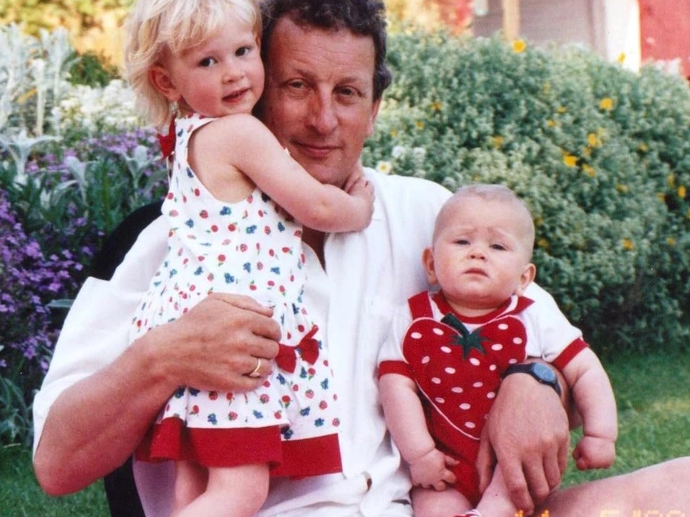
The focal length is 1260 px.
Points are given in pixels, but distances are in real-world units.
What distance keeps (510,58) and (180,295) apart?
171 inches

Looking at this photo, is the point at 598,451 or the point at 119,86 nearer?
the point at 598,451

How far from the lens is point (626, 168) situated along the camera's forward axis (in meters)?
6.51

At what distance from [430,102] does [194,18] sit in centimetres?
389

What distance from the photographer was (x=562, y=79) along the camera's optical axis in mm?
6515

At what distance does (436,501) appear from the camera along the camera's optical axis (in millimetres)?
2437

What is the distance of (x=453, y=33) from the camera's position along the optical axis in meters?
8.29

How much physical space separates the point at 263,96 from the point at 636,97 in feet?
15.3

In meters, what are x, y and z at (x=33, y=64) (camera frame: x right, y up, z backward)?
(-1.73, 1.07, -7.03)

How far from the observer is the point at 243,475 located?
2267mm

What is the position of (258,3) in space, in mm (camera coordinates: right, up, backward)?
(-178, 523, -2593)

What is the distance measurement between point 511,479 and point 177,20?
42.1 inches

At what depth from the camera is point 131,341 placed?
8.11 ft

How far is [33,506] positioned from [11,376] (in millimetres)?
696

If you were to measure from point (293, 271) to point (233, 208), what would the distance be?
170 millimetres

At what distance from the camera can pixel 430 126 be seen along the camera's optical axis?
6.22 meters

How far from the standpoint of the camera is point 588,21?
13.0 m

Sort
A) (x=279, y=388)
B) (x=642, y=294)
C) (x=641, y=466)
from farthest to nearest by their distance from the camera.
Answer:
(x=642, y=294) > (x=641, y=466) > (x=279, y=388)

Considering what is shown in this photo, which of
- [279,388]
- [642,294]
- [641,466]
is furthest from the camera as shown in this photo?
[642,294]

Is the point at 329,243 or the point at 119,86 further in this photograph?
the point at 119,86

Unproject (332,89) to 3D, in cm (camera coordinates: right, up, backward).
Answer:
(-3, 35, -264)

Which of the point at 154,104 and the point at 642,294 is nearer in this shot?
the point at 154,104

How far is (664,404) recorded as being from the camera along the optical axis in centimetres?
588
